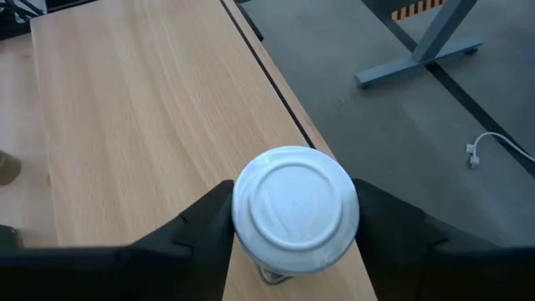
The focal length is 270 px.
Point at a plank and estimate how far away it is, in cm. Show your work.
Position in the image: (165, 112)
Edges: (46, 130), (280, 100)
Size in the image = sqrt((280 - 46)**2 + (130 - 100)**2) = 236 px
Physical size ~ 20.6 cm
Distance from the camera = focal length * physical size / size in the image = 270 * 20.6 / 236 = 23.6 cm
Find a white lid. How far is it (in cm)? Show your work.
Position in the image: (294, 197)
Edges: (295, 146), (295, 272)
Size in the image = 272 - 146 = 126 px
Physical size ~ 4.4 cm
Distance from the camera = focal length * physical size / size in the image = 270 * 4.4 / 126 = 9.4 cm
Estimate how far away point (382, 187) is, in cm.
112.4
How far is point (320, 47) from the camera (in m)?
1.497
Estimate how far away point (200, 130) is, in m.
0.232
